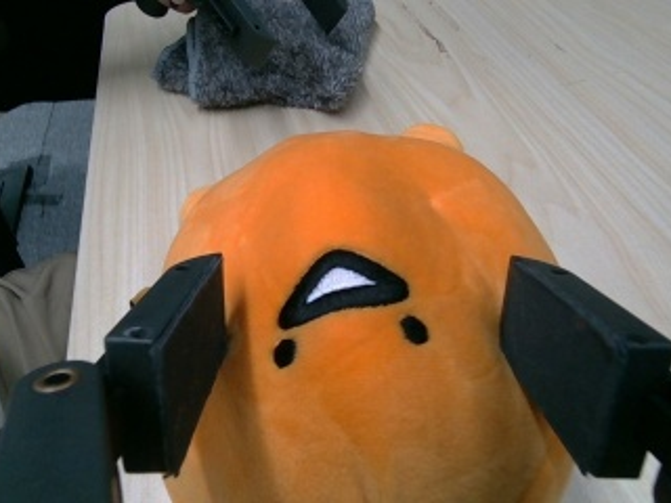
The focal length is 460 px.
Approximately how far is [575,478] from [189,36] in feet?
1.061

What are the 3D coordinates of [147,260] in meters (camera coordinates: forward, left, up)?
(0.230, 0.097, -0.005)

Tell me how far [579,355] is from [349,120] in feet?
0.817

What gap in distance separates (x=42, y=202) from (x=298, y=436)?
1393 millimetres

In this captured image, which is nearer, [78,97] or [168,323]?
[168,323]

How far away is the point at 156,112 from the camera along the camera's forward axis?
31.4cm

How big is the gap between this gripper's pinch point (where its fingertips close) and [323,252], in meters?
0.022

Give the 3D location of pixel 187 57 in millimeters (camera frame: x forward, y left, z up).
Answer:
(309, 102, 134)

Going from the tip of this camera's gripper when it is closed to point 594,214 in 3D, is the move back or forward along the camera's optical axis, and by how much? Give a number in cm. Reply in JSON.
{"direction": "forward", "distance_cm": 12.6}

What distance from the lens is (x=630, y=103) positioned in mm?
297

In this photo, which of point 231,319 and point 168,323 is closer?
point 168,323

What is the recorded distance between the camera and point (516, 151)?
0.891ft

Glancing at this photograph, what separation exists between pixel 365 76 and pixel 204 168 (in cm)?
13.8

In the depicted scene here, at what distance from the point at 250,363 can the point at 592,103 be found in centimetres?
30.0

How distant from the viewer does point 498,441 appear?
85 mm

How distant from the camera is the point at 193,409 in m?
0.077

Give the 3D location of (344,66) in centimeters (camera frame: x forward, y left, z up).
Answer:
(28.8, -0.6, 11.8)

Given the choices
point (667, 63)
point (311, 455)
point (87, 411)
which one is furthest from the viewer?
point (667, 63)

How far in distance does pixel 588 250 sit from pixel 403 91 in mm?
162

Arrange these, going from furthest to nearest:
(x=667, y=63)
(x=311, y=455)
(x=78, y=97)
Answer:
(x=78, y=97) > (x=667, y=63) > (x=311, y=455)

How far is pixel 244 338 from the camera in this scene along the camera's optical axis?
0.305 ft

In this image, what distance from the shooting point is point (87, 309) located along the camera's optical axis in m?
0.213

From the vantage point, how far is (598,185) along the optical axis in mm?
251

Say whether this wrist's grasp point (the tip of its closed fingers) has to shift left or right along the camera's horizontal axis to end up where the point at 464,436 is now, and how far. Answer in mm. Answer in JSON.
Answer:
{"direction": "right", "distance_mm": 19}

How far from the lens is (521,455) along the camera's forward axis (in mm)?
87

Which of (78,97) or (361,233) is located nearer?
(361,233)

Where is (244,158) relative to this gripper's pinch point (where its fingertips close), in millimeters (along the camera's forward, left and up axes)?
(166, 61, 64)
